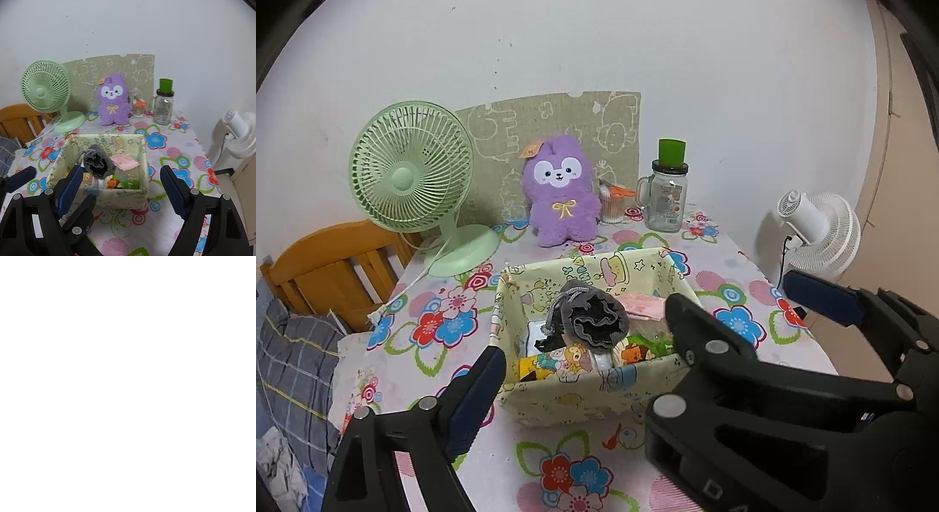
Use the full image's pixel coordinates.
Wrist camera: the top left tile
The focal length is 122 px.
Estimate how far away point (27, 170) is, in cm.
11.4
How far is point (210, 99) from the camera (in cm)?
51.8
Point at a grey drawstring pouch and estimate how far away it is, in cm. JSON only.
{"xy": [98, 163], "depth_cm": 23.9}
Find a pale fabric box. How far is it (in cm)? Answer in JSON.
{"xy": [122, 199], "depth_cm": 18.7}
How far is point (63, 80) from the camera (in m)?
0.353
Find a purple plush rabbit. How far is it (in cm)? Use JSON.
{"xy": [113, 102], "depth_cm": 47.3}
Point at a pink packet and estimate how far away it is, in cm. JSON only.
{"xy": [124, 161], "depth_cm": 25.9}
